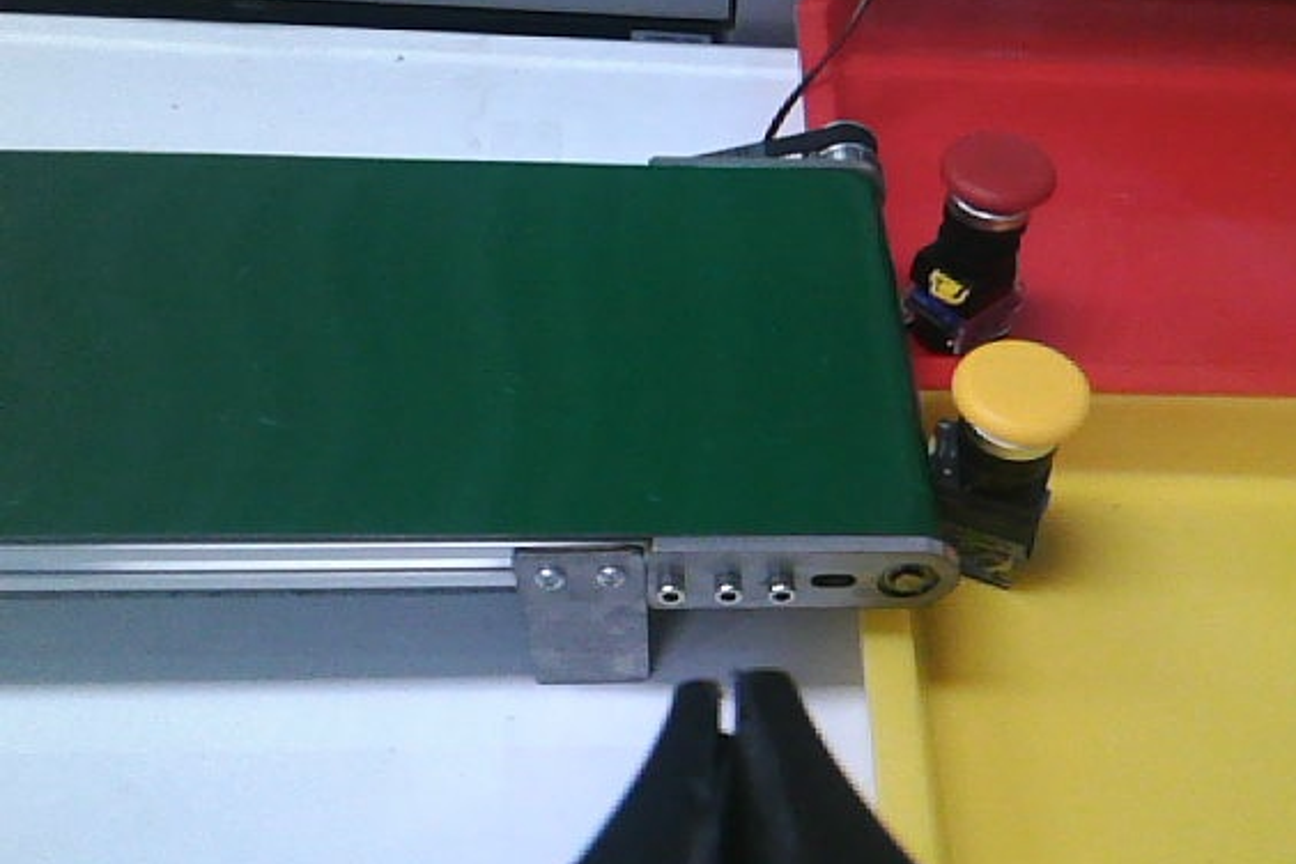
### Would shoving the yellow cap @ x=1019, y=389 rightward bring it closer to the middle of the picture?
no

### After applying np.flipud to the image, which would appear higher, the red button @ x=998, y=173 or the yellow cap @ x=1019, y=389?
the yellow cap

